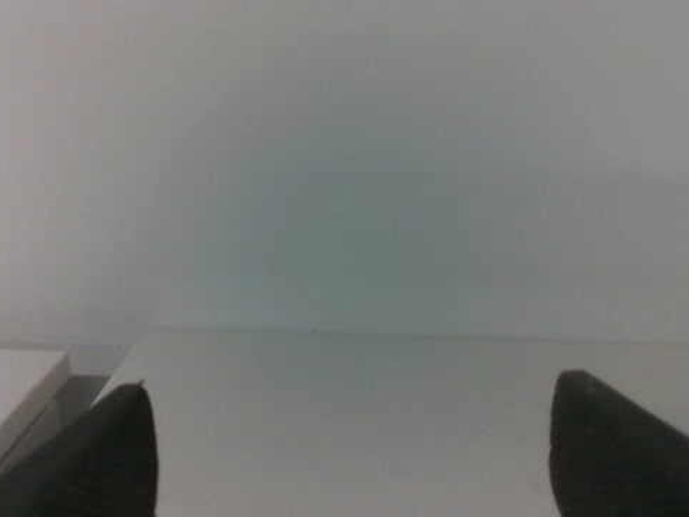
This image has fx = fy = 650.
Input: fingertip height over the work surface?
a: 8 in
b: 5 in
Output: a
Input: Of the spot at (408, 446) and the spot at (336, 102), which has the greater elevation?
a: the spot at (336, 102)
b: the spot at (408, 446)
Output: a
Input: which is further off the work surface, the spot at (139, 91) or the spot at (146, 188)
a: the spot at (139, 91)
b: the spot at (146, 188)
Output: a
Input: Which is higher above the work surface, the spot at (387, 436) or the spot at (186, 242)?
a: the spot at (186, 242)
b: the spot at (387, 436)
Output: a
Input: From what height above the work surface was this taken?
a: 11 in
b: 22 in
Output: a
